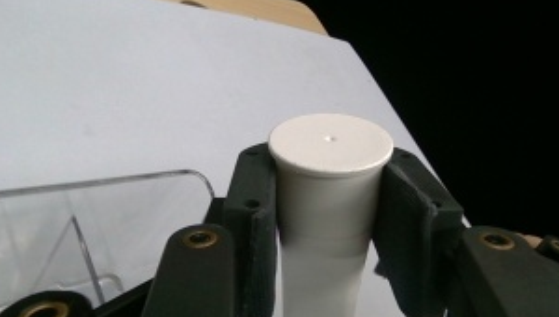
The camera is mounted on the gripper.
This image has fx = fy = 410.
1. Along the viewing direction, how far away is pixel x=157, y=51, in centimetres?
34.0 cm
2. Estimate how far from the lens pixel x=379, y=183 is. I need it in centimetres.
9.7 cm
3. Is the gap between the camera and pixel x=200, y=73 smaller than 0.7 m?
yep
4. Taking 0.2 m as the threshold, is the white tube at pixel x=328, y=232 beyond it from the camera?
nope
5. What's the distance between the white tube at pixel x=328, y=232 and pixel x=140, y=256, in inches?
6.5 in
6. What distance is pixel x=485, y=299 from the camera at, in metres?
0.060 m
